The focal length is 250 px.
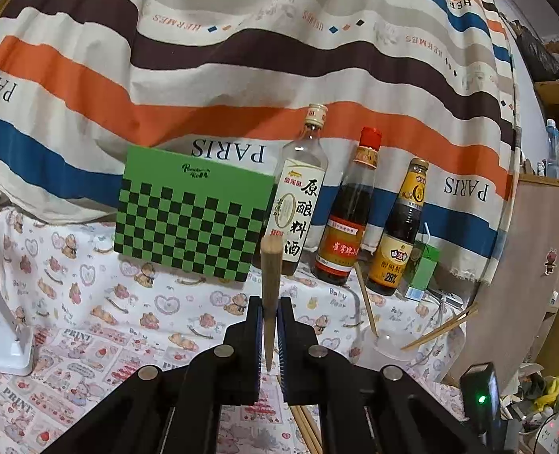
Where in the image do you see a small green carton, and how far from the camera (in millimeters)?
(423,269), 395 millimeters

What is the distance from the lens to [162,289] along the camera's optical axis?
29.2 centimetres

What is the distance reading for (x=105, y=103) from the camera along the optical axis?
0.799 ft

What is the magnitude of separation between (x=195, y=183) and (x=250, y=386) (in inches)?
9.05

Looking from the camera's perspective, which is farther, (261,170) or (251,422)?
(261,170)

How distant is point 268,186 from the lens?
27.0 centimetres

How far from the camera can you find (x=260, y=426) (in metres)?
0.218

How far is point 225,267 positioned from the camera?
284mm

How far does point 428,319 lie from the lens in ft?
1.343

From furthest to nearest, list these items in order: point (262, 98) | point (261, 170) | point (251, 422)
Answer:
point (261, 170)
point (262, 98)
point (251, 422)

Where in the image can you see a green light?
[481, 398]

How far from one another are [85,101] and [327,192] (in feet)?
1.276

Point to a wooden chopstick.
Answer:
(270,269)

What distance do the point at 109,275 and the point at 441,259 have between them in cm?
59.3

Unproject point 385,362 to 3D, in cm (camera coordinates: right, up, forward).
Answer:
(15.9, -19.6, 29.7)

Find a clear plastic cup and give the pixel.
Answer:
(385, 345)

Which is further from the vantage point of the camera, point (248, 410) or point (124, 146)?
point (124, 146)

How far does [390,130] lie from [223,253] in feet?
1.136

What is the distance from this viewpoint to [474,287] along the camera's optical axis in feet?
1.425

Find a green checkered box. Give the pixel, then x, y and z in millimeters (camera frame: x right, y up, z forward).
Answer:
(192,221), at (-97, 7, 262)

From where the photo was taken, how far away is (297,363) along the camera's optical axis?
0.232 feet

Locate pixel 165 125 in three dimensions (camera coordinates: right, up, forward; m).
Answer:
(-0.159, 0.146, 0.298)
